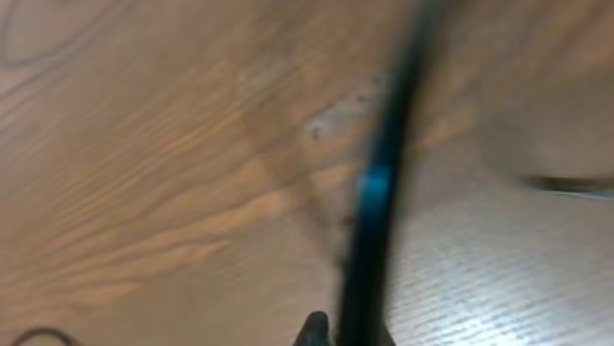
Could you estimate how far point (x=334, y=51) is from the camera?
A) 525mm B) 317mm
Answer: B
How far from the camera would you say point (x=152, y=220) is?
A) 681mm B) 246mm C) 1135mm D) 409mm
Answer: D
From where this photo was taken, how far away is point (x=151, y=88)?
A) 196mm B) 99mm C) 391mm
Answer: C
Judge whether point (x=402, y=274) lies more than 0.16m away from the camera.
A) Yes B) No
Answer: A
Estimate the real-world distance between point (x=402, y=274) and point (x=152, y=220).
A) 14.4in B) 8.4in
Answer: B
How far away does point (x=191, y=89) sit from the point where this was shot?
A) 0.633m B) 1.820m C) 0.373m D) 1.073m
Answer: C
